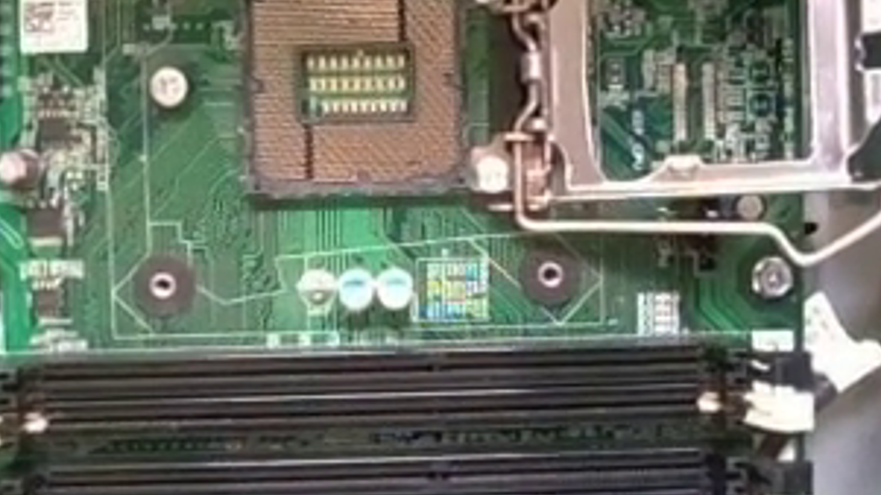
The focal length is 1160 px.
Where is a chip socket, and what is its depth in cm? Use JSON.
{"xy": [355, 60], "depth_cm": 22.3}
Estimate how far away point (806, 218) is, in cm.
23.5
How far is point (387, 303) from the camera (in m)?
0.225
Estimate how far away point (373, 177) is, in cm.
22.4
